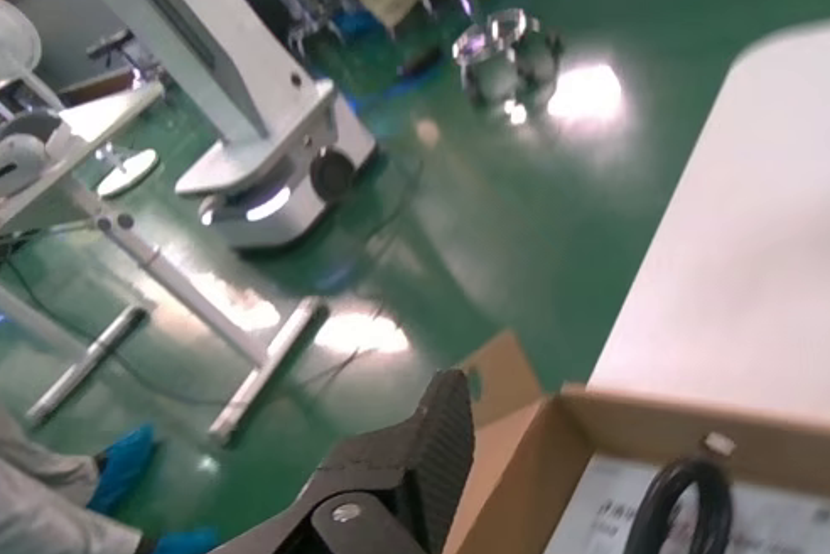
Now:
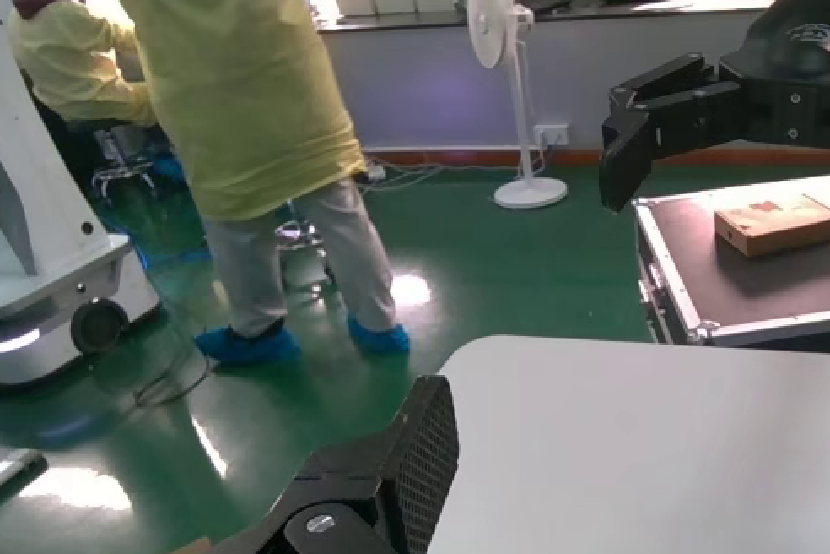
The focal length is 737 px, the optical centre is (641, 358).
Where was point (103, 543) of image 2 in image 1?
[393, 371]
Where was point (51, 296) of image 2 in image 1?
[287, 154]
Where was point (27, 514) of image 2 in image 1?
[328, 354]
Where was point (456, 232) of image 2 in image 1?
[641, 2]
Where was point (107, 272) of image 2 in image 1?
[324, 121]
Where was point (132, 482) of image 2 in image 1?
[400, 316]
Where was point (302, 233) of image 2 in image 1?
[487, 39]
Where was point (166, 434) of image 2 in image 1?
[415, 269]
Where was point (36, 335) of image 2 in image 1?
[286, 194]
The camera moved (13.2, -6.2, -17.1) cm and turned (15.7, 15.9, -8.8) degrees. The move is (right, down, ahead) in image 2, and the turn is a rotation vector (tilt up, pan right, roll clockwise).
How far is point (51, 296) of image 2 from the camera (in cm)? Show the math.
Same point in image 1: (287, 154)
Lens distortion: too large to triangulate
Depth by eye: about 215.0 cm
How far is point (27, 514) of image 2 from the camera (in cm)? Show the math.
Same point in image 1: (328, 354)
Lens distortion: too large to triangulate
Depth by eye: about 169.7 cm
